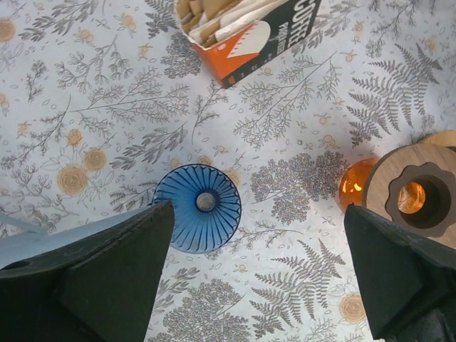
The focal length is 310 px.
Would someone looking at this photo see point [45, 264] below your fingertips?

yes

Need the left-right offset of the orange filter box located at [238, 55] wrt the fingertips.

left by 0.025 m

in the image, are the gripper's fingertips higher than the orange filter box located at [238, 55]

no

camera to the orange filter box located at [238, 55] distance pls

approximately 0.319 m

